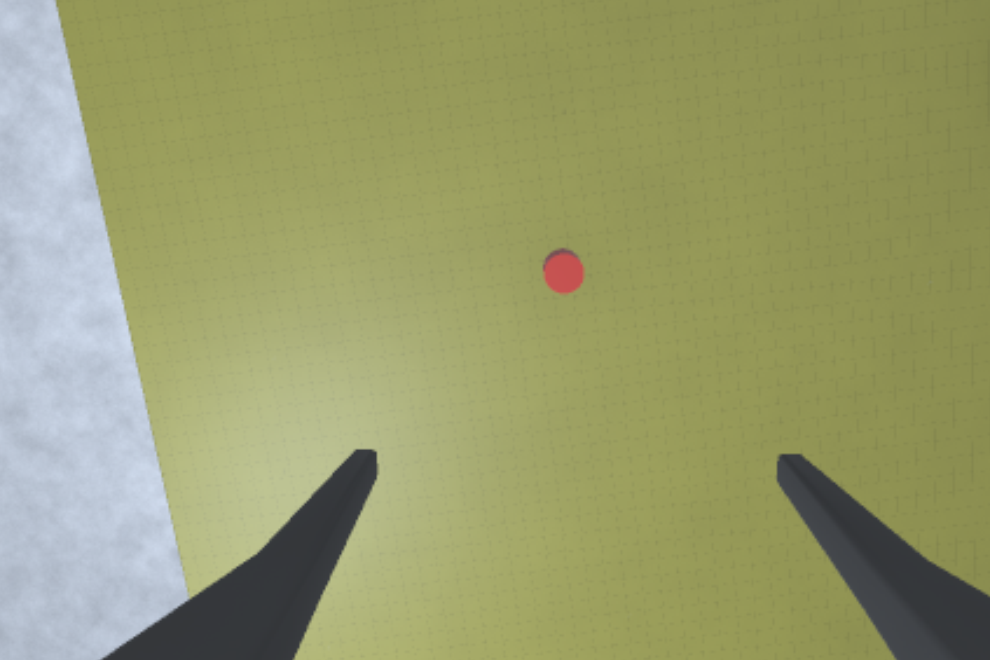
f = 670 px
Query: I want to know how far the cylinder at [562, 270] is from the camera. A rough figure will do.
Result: 383 millimetres
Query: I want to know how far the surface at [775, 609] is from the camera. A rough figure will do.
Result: 444 millimetres
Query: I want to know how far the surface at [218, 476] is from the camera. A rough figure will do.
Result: 429 millimetres
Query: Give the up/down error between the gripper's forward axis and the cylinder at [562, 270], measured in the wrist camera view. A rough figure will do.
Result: up: 7 millimetres
